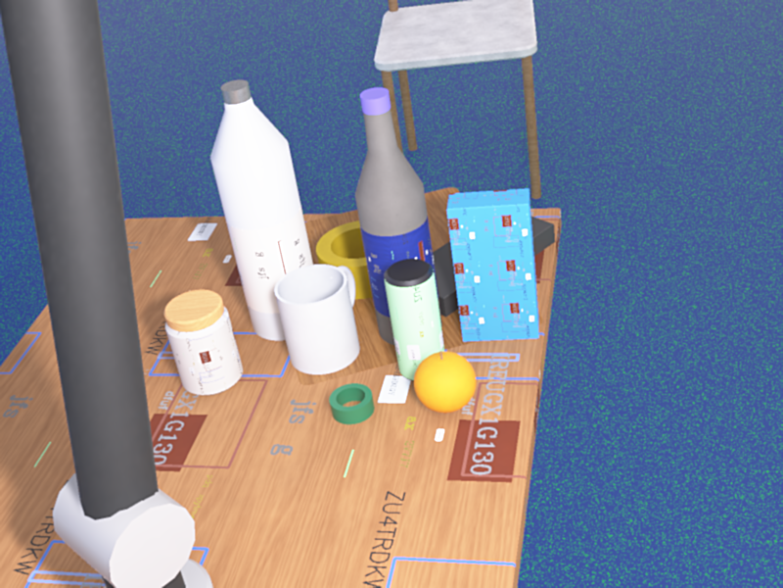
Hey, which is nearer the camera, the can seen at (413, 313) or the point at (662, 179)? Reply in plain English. Comparing how far the can seen at (413, 313) and the point at (662, 179) are from the camera, the nearer is the can seen at (413, 313).
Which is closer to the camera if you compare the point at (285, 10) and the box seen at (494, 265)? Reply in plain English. Of the point at (285, 10) and the box seen at (494, 265), the camera is closer to the box seen at (494, 265).
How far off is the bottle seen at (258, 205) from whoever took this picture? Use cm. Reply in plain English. Measured from the camera, the bottle seen at (258, 205) is 123 centimetres away.
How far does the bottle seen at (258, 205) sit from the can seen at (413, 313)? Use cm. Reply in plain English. The segment joining the can seen at (413, 313) and the bottle seen at (258, 205) has a length of 22 centimetres.
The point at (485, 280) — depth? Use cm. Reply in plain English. Relative to the camera, the point at (485, 280) sits at a depth of 123 centimetres.
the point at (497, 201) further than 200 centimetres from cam no
